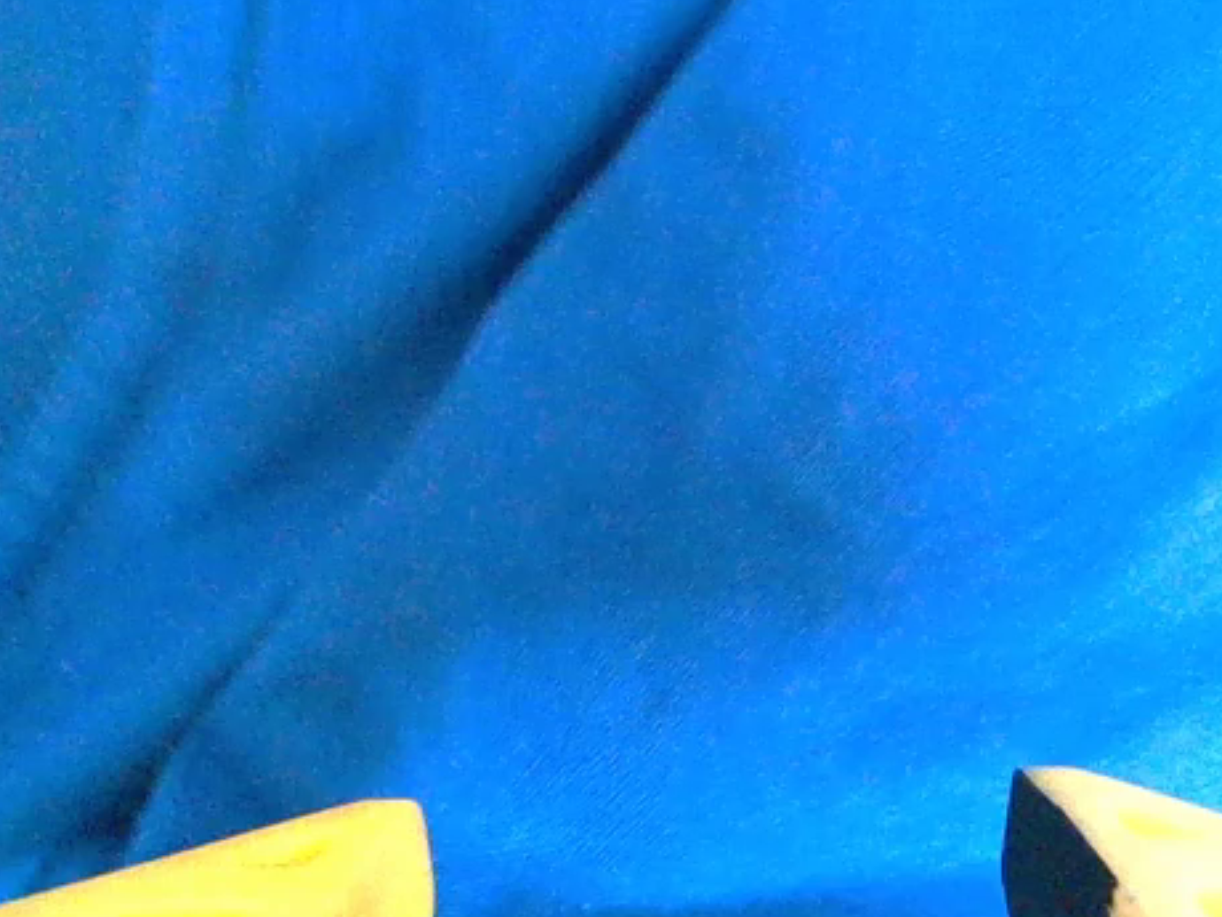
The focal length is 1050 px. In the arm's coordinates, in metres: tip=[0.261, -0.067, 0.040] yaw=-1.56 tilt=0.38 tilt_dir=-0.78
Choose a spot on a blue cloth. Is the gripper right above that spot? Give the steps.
Blue cloth: at (665, 341)
Spot straight below the gripper: (657, 709)
Error right in the picture ~ 0.001 m
Error up in the picture ~ 0.042 m
Picture right, in the arm's axes = (cos(yaw), sin(yaw)) = (cos(-1.56), sin(-1.56)) = (0.011, -1.000)
Picture up, in the arm's axes = (-sin(yaw), cos(yaw)) = (1.000, 0.011)
Move = error right * picture right + error up * picture up = 0.001 * (0.011, -1.000) + 0.042 * (1.000, 0.011) = (0.042, -0.001) m
New position = tip + move = (0.261, -0.067) + (0.042, -0.001) = (0.303, -0.068) m
Length of the move = sqrt(0.042**2 + (-0.001)**2) = 0.042 m
Lined up (within 0.02 m)? 0.042 >= 0.02, so no
